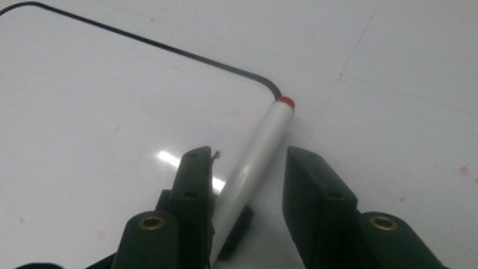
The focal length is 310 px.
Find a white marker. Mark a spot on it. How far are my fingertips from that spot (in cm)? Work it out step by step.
Where the fingertips would meet: at (247, 188), depth ≈ 11.2 cm
White marker: at (240, 187), depth ≈ 11.7 cm
Ahead = object depth − fingertip depth = 11.7 − 11.2 = 0.5 cm
Right of the fingertips ≈ -0.2 cm
Down from the fingertips ≈ 0.0 cm
Straight-line distance = √(ahead² + right² + down²) = √(0.5² + (-0.2)² + 0.0²) = 0.5 cm
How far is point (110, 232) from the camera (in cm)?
11.8
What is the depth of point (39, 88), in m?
0.165
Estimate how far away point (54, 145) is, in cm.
14.4
